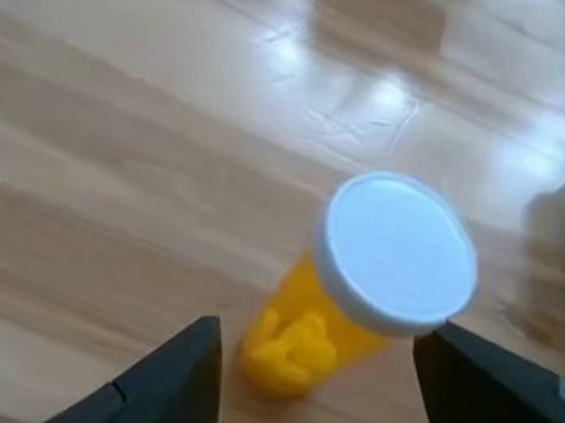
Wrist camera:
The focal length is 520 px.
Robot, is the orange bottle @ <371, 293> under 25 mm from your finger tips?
No.
